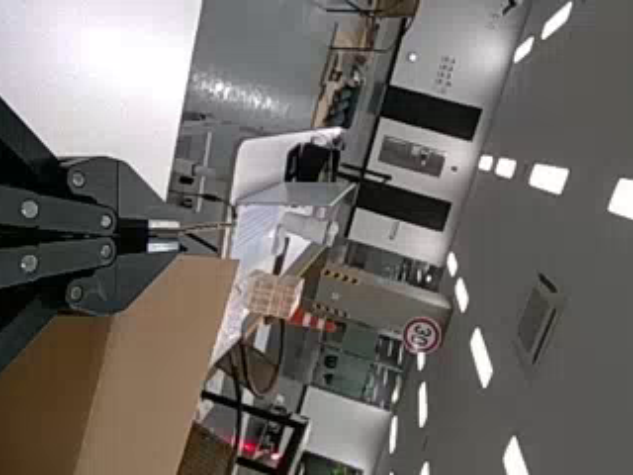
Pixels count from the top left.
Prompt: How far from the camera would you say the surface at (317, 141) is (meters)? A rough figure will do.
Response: Maybe 1.7 meters.

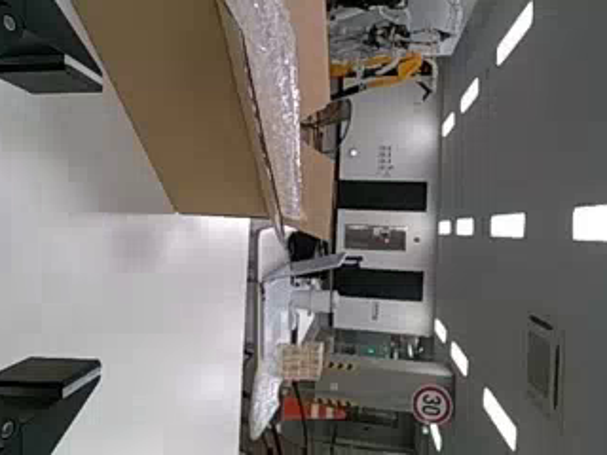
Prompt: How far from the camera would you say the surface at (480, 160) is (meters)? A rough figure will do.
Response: Maybe 6.8 meters.

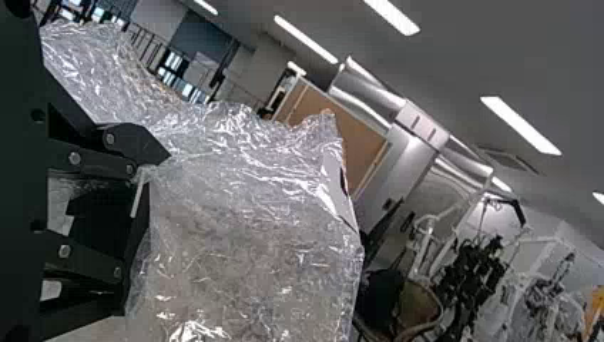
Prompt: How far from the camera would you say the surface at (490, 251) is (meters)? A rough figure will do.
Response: Maybe 2.8 meters.

